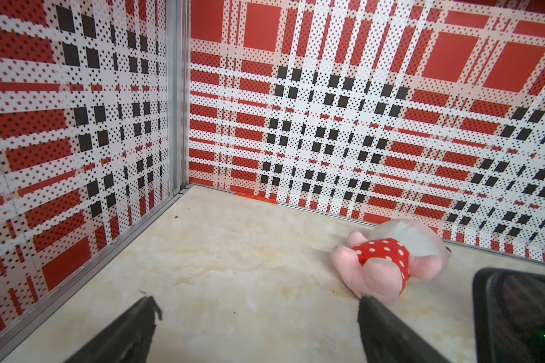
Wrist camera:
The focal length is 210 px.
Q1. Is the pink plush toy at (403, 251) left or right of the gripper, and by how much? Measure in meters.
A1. Best guess: 0.213 meters right.

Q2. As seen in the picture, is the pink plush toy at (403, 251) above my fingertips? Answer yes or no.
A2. Yes.

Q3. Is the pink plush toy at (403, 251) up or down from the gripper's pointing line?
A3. Move the gripper down.

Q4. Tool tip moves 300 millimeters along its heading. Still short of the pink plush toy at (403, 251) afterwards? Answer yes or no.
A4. No

